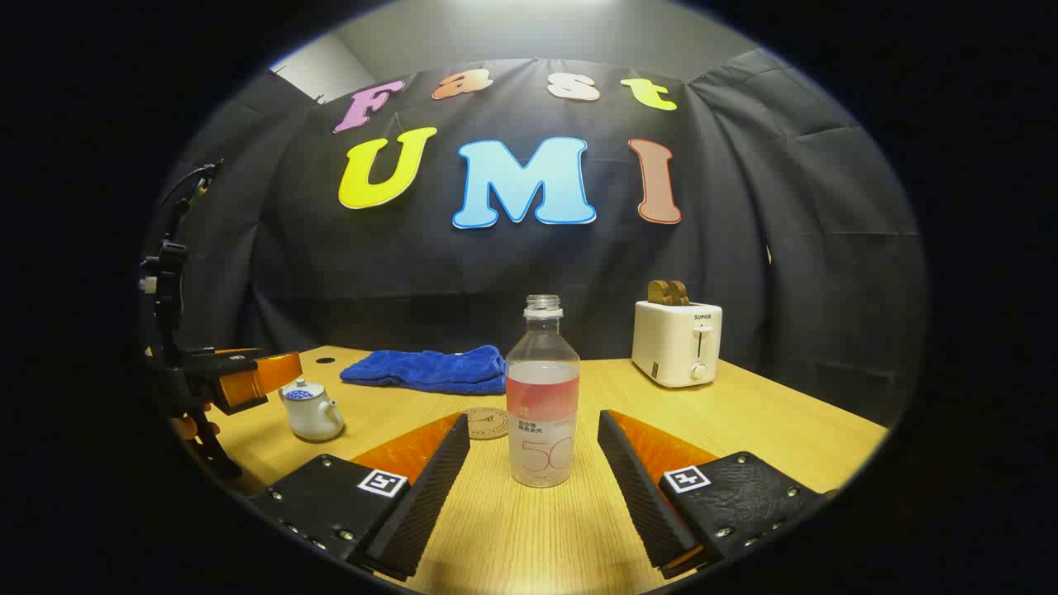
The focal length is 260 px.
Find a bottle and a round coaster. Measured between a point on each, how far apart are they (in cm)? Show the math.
Bottle: pixel (541, 370), depth ~ 16.6 cm
Round coaster: pixel (486, 418), depth ~ 31.9 cm
Difference in the image plane ~ 14.0 cm
Depth difference = 31.9 - 16.6 = 15.3 cm
Distance = sqrt(difference in the image plane**2 + depth difference**2) = sqrt(14.0**2 + 15.3**2) = 20.7 cm
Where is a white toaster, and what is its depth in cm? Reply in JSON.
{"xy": [678, 329], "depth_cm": 36.2}
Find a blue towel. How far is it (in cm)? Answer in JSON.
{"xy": [431, 370], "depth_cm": 45.0}
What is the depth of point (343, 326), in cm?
64.6
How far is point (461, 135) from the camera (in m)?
0.58
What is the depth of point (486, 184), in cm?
59.2
